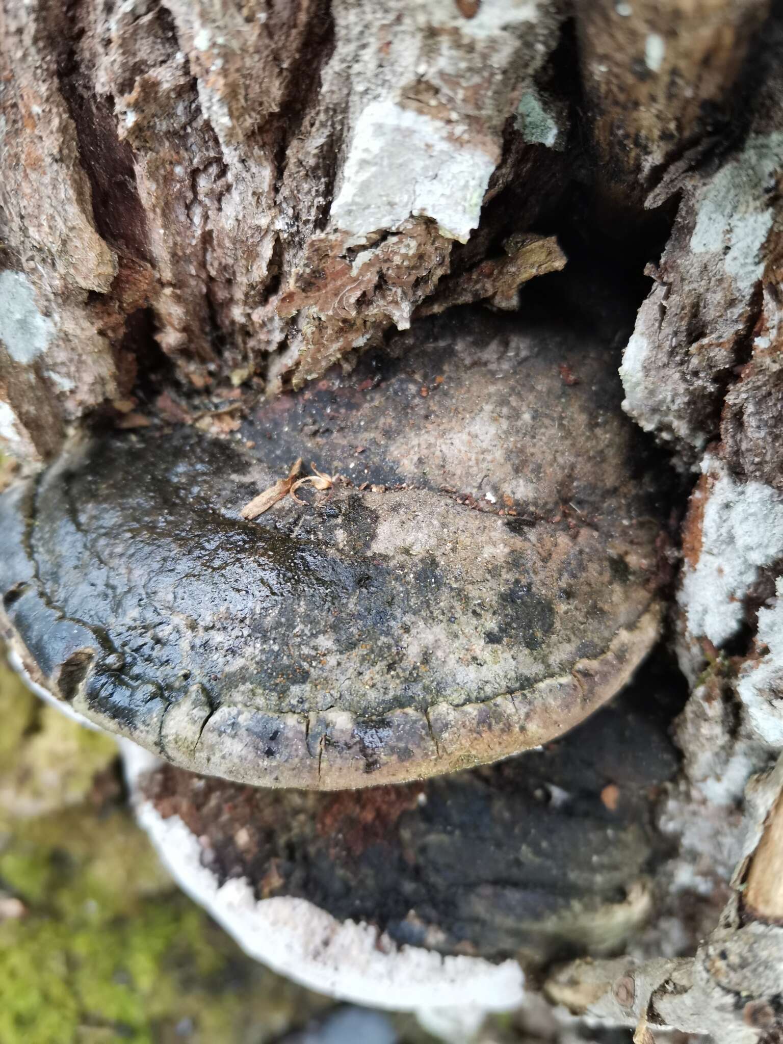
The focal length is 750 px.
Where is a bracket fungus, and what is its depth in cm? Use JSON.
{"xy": [427, 864], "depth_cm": 12.9}
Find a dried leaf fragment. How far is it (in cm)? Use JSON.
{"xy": [271, 493], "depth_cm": 11.2}
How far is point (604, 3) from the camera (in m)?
0.076
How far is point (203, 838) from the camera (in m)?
0.137
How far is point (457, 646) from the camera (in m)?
0.099
